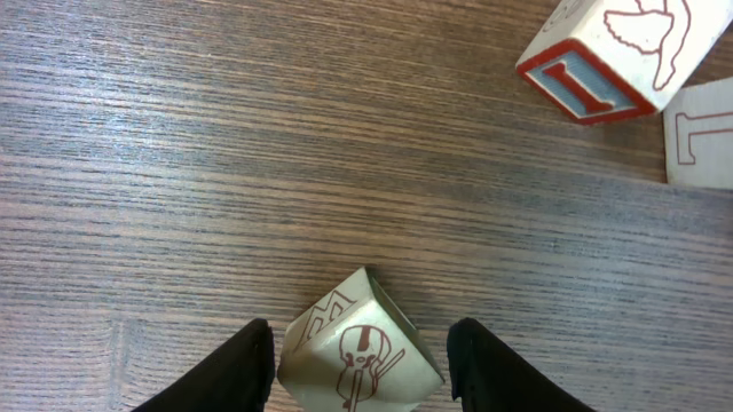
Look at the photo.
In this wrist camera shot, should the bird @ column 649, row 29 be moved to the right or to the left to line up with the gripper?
left
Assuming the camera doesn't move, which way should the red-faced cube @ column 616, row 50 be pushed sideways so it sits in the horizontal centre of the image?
left
